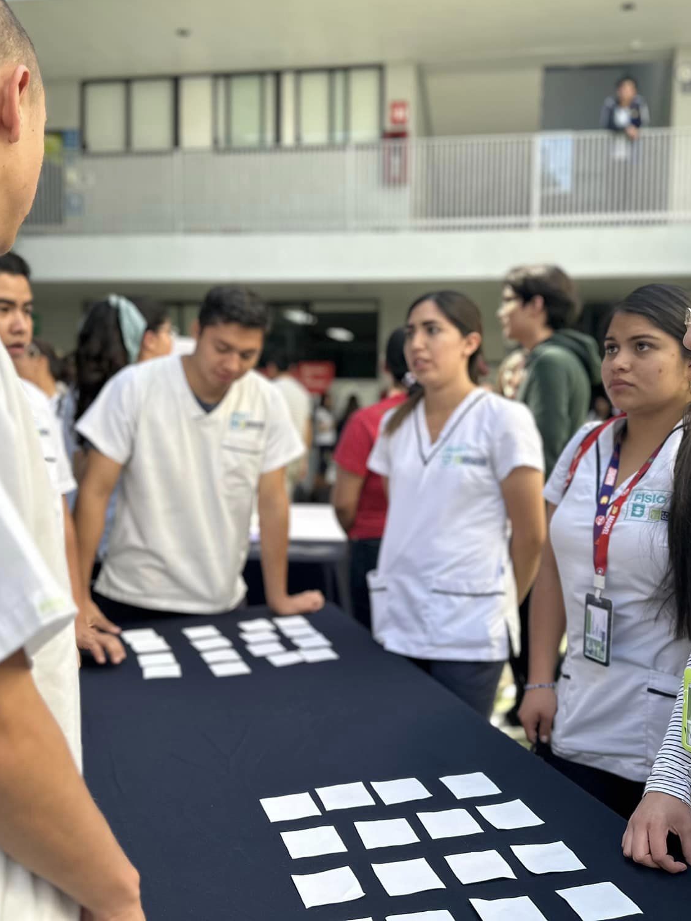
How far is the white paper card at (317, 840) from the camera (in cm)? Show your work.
Edge pixels: (285, 846), (341, 838)
Real span ≈ 8.8 cm
Apparent span = √((341 − 285)² + (846 − 838)²) = 57 px
Focal length ≈ 880 px
Distance = focal length × real span ÷ apparent span = 880 × 8.8 ÷ 57 = 135.9 cm
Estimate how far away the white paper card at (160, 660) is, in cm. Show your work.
Edge pixels: (138, 661), (175, 657)
Real span ≈ 10.4 cm
Apparent span = √((175 − 138)² + (661 − 657)²) = 37 px
Distance = focal length × real span ÷ apparent span = 880 × 10.4 ÷ 37 = 247.4 cm
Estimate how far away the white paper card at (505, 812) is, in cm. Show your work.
Edge pixels: (476, 808), (543, 823)
Real span ≈ 11.3 cm
Apparent span = √((543 − 476)² + (823 − 808)²) = 69 px
Distance = focal length × real span ÷ apparent span = 880 × 11.3 ÷ 69 = 144.1 cm
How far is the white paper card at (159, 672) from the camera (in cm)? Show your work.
Edge pixels: (142, 672), (181, 670)
Real span ≈ 10.2 cm
Apparent span = √((181 − 142)² + (672 − 670)²) = 39 px
Distance = focal length × real span ÷ apparent span = 880 × 10.2 ÷ 39 = 230.2 cm
